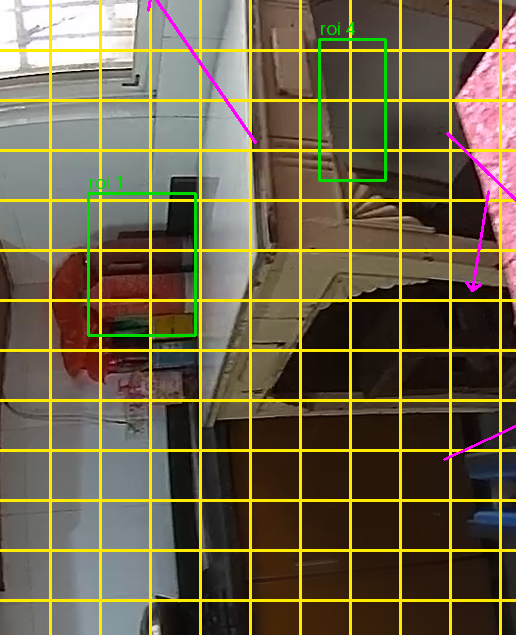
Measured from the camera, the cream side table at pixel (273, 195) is 0.76 m away.
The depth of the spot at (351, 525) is 1.37 m.
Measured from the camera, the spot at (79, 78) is 1.51 m away.
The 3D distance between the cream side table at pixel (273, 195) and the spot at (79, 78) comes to 1.05 m.
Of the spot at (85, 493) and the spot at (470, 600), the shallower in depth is the spot at (470, 600).
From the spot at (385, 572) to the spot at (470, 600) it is 0.26 m.
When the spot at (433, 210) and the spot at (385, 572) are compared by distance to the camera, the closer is the spot at (385, 572).
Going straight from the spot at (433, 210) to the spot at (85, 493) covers 1.44 m.
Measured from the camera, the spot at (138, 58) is 1.42 m away.
